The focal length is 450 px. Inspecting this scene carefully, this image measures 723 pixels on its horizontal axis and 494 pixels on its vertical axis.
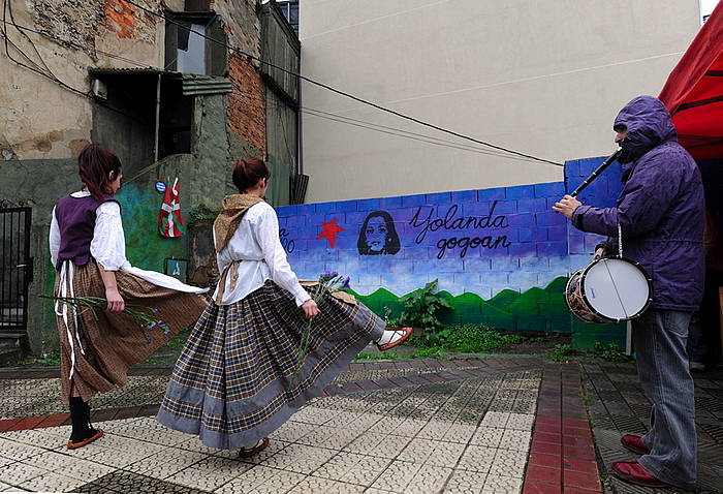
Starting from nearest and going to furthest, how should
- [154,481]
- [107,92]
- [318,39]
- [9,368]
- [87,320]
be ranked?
[154,481], [87,320], [9,368], [107,92], [318,39]

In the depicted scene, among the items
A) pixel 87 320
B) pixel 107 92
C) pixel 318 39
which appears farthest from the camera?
pixel 318 39

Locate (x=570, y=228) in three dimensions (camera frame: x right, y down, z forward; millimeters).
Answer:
(2409, -208, 5152)

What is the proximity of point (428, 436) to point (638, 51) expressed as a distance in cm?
1150

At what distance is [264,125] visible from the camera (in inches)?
464

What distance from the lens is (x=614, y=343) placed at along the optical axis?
474 centimetres

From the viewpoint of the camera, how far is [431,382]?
3.99 metres

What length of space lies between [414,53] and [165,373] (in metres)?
11.2

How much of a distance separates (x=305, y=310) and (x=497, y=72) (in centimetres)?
1139

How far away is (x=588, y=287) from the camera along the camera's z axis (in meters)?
2.20

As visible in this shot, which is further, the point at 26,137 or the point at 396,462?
the point at 26,137

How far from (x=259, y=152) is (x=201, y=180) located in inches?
121

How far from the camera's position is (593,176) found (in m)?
2.34

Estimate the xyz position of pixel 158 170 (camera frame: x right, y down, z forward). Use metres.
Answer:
(-3.49, -1.32, 7.70)

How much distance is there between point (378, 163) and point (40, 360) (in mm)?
9538

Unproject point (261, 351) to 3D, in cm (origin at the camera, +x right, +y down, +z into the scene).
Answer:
(-51, 54, 229)

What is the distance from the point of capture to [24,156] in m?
7.32

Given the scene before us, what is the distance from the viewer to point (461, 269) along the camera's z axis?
6.53 metres

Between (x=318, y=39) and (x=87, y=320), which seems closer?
(x=87, y=320)

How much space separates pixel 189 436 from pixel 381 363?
254 centimetres

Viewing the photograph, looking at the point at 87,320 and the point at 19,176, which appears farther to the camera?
the point at 19,176

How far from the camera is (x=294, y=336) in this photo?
2.36 m

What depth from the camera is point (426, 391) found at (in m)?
3.70
